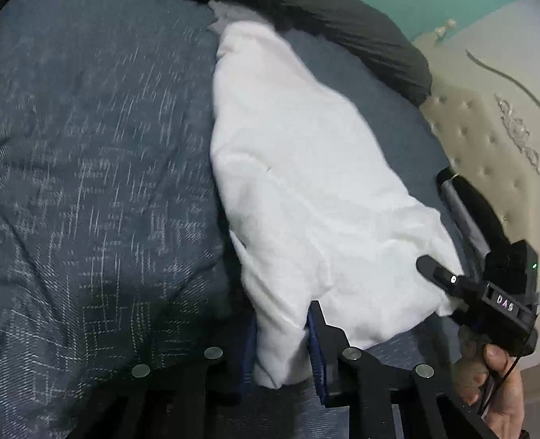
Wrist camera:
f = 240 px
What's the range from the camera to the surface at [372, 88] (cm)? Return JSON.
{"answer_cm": 55.3}
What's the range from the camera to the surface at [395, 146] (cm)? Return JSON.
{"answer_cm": 41.9}
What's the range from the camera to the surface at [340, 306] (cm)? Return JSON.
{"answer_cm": 13.7}
